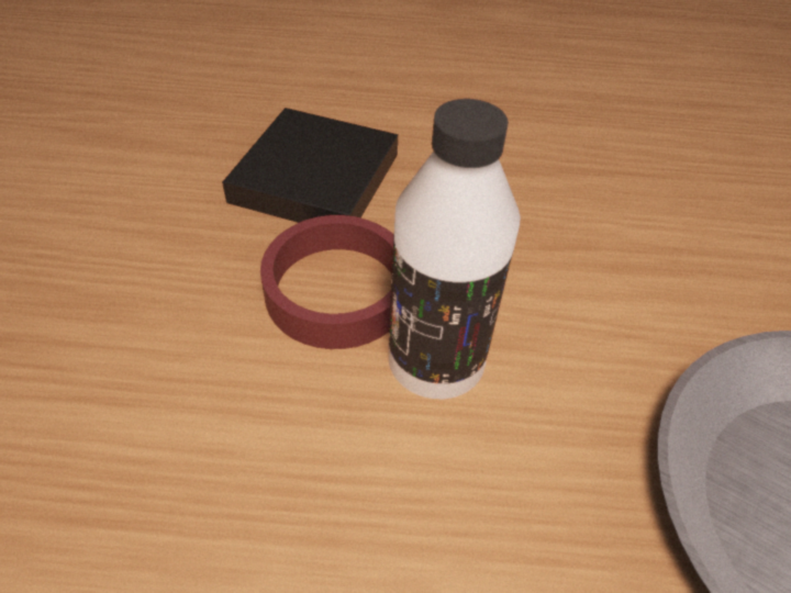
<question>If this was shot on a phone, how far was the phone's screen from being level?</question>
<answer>41 deg</answer>
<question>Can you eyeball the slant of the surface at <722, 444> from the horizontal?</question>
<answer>0 deg</answer>
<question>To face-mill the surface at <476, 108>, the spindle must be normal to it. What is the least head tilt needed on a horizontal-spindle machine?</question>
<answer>90 deg</answer>
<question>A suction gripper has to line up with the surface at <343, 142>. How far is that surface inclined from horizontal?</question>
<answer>0 deg</answer>
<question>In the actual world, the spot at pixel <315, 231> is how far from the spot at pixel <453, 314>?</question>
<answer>14.7 cm</answer>
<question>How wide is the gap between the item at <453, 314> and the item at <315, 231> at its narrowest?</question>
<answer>0.4 cm</answer>
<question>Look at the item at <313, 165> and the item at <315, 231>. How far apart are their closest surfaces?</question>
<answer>0.5 cm</answer>
